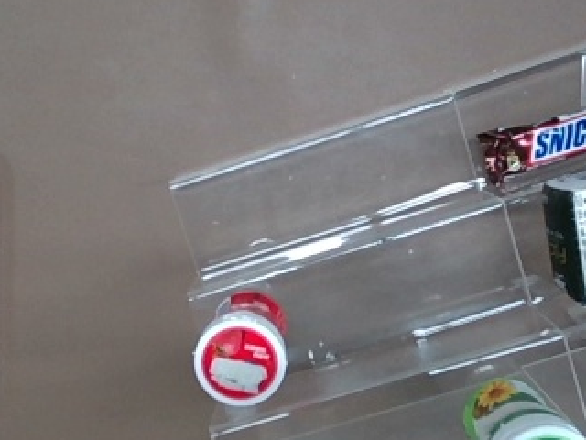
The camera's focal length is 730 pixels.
[INFO] camera-to-spot at pixel (253, 175) distance (centimetres): 57.7
[INFO] estimated depth of the spot at pixel (387, 131) (centimetres): 57.0
[INFO] lens-to-spot at pixel (145, 2) distance (centimetres): 56.7
[INFO] camera-to-spot at pixel (477, 43) distance (centimetres): 56.4
[INFO] measured distance the spot at pixel (317, 411) to the spot at pixel (477, 43) (centimetres): 31.2
[INFO] d(the spot at pixel (493, 376), the spot at pixel (253, 175)) (centimetres): 23.3
